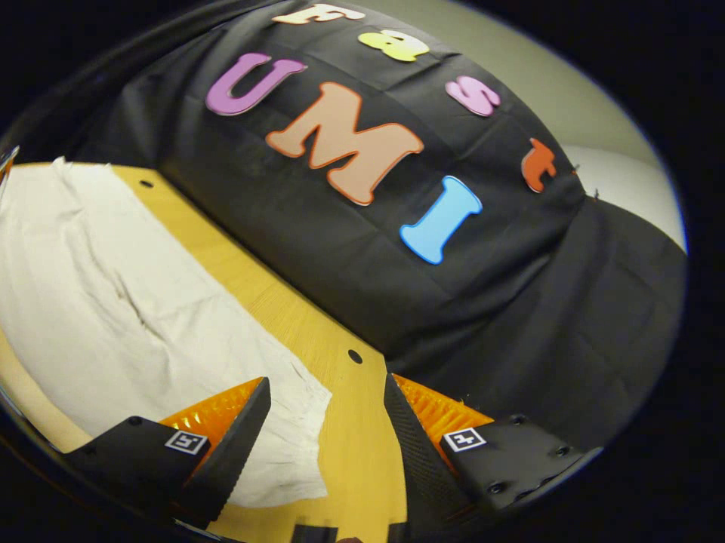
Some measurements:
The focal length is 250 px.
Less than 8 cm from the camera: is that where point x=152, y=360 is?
No
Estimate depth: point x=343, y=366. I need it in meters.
About 0.552 m
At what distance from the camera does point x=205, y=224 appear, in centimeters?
About 60.1 cm
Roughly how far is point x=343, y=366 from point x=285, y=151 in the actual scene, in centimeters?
About 64.6 cm
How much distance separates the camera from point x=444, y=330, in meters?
About 0.833 m
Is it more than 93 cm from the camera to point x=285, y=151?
No
